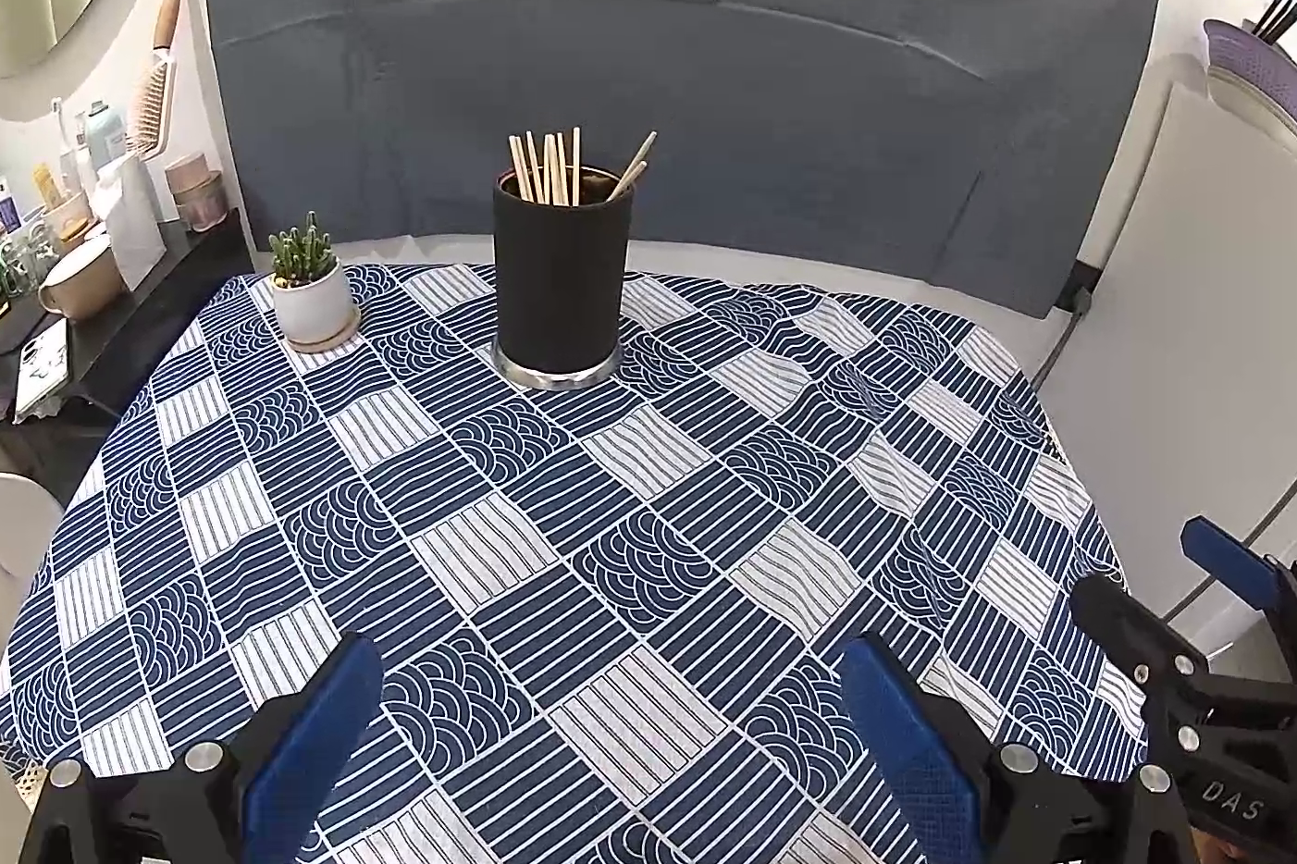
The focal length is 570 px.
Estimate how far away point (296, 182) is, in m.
0.56
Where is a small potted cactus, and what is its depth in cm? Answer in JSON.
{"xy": [304, 282], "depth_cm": 44.8}
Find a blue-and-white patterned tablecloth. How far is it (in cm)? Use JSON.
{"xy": [517, 542], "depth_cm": 37.0}
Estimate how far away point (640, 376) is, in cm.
48.6
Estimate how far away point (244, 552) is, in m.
0.34
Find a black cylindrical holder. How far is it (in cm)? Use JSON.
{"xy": [562, 272], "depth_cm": 39.8}
